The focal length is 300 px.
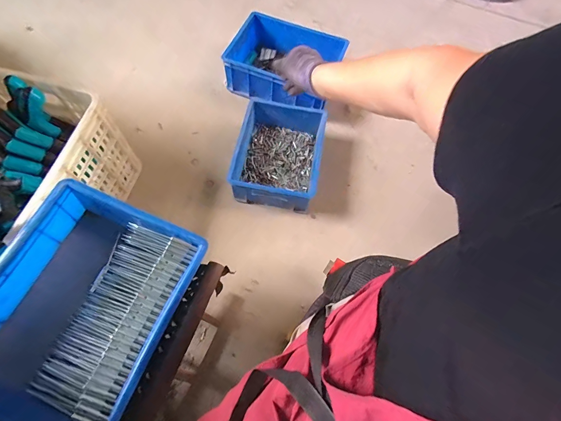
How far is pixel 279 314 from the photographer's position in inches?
34.74

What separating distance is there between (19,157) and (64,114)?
7.65 inches

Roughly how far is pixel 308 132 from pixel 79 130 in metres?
0.71

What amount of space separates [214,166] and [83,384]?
745 mm

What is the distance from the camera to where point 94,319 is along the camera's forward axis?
20.84 inches

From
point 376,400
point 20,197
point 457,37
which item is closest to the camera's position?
point 376,400

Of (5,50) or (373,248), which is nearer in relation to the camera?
(373,248)

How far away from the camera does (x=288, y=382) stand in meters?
0.34

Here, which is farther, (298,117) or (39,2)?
(39,2)

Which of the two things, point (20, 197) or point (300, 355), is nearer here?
point (300, 355)

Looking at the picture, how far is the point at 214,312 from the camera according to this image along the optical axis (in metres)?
0.84

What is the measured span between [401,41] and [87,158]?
1466mm

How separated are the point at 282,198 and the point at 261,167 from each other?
184 millimetres

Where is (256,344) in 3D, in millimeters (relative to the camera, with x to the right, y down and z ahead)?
(-67, 379, 848)

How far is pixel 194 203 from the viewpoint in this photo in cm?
100.3

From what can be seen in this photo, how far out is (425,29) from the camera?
148.4cm

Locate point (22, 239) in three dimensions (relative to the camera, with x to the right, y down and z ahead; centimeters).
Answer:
(-39.8, 4.5, 46.5)

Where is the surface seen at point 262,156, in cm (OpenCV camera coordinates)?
(-6.1, -18.8, 105.5)

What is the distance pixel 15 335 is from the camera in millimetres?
516

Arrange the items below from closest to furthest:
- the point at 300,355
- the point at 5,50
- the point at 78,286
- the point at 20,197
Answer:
the point at 300,355 → the point at 78,286 → the point at 20,197 → the point at 5,50

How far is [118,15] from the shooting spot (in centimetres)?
149.5

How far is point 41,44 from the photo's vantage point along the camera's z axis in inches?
53.36

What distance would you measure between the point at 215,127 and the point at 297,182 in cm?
39.3
